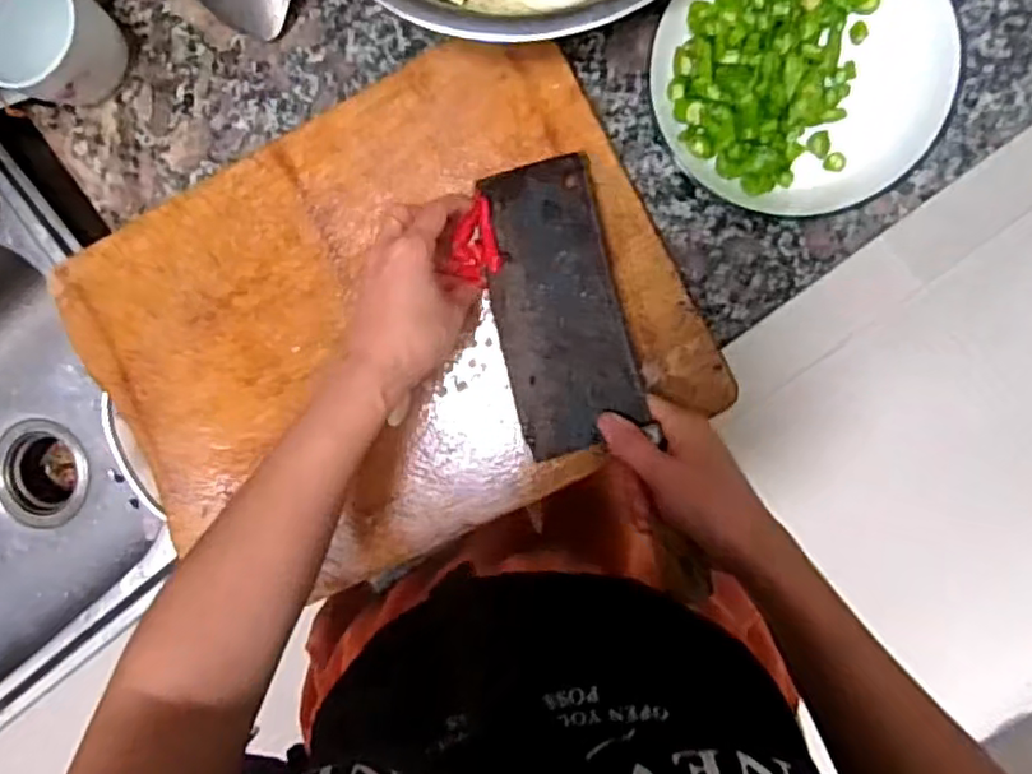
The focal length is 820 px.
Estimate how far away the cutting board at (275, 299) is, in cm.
55.4
